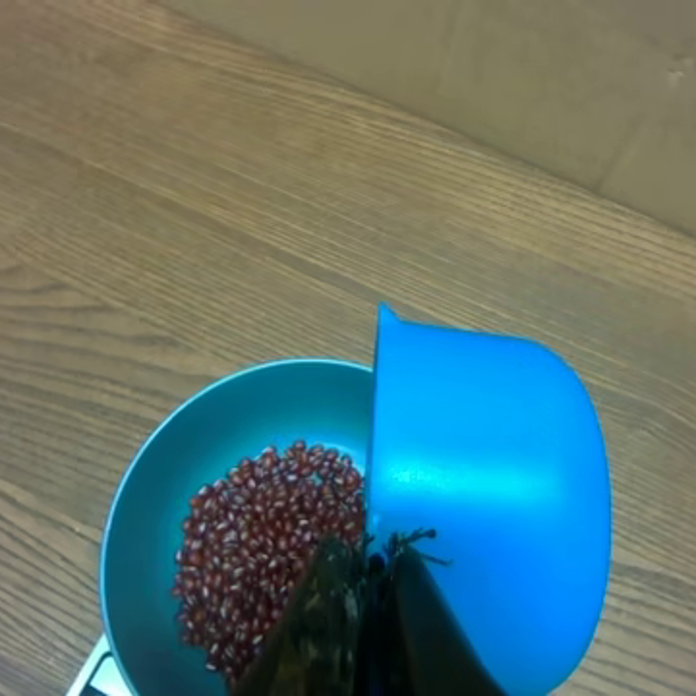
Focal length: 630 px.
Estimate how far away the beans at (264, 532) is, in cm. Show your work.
Physical size ≈ 11.0 cm
Edges: (182, 629), (335, 449)
Apparent size = √((335 − 182)² + (629 − 449)²) = 236 px
Distance from the camera = focal length × physical size ÷ apparent size = 630 × 11.0 ÷ 236 = 29.4 cm
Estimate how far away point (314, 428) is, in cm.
33.1
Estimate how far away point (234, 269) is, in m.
0.421
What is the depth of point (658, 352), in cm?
43.3
